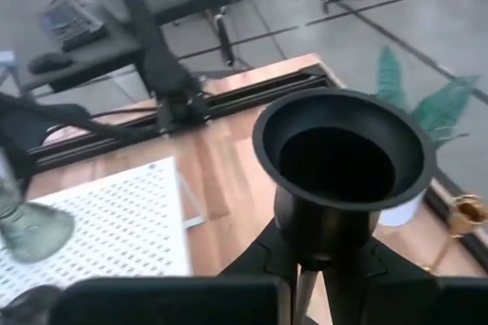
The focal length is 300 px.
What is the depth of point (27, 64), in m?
0.937
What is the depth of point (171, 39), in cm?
317.8
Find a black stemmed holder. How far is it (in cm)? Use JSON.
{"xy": [344, 149], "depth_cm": 9.2}
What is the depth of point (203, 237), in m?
0.515
